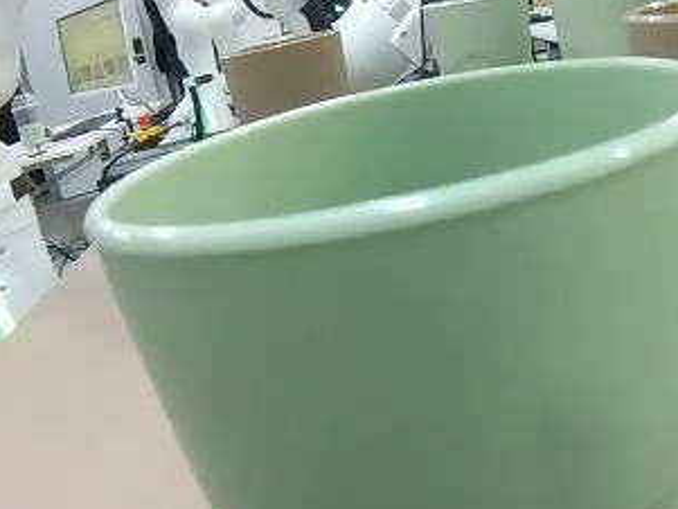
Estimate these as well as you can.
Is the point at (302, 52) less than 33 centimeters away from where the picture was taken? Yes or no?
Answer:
No.
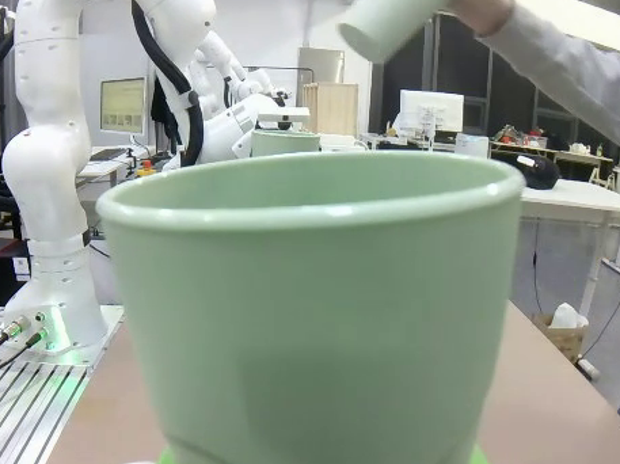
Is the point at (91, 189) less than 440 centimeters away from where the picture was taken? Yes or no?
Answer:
Yes.
